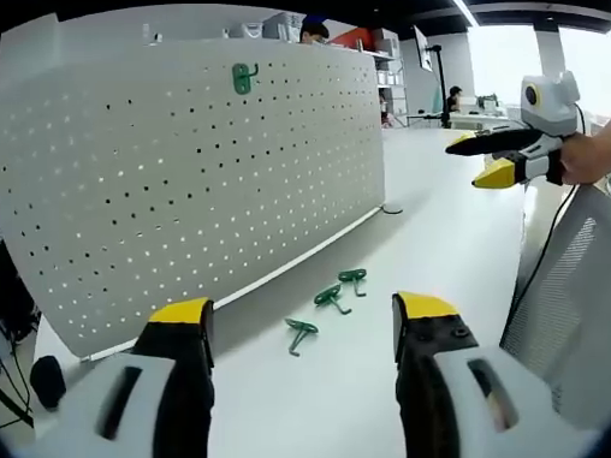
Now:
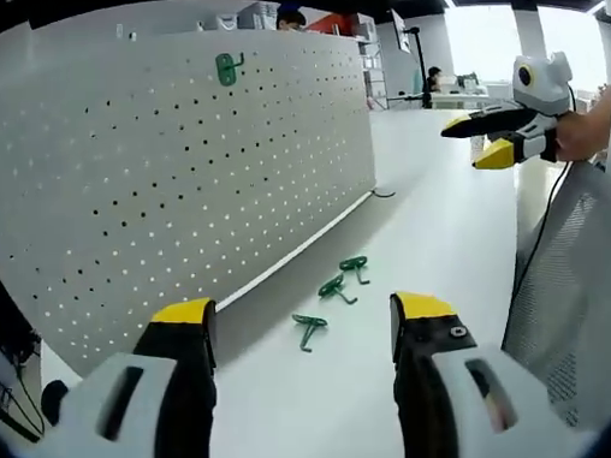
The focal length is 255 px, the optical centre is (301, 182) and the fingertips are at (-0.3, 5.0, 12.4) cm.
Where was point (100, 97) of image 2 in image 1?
[121, 96]
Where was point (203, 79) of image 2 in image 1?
[219, 87]
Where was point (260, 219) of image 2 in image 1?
[265, 224]
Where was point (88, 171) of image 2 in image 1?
[104, 163]
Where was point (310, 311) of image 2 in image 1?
[304, 317]
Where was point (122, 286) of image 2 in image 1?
[124, 274]
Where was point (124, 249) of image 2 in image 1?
[131, 239]
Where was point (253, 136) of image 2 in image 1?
[264, 144]
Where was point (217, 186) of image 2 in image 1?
[225, 189]
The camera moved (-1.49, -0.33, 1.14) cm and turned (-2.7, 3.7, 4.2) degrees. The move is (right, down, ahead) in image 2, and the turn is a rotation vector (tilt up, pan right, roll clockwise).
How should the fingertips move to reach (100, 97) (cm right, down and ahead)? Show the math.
Same point in image 1: (121, 96)
Lens distortion: too large to triangulate
Depth ≈ 19.2 cm
Right of the camera ≈ -20.8 cm
Down from the camera ≈ -8.7 cm
From the fingertips = (right, down, depth) - fingertips = (-20.8, -8.7, 19.2) - (-0.3, 5.0, 12.4) = (-20.5, -13.7, 6.8) cm
Would closing now pinch that exact spot? no
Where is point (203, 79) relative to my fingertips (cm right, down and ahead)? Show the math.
Same point in image 1: (219, 87)
Lens distortion: too large to triangulate
Depth ≈ 27.8 cm
Right of the camera ≈ -11.9 cm
Down from the camera ≈ -12.5 cm
From the fingertips = (right, down, depth) - fingertips = (-11.9, -12.5, 27.8) - (-0.3, 5.0, 12.4) = (-11.6, -17.5, 15.4) cm
Would closing now pinch that exact spot? no
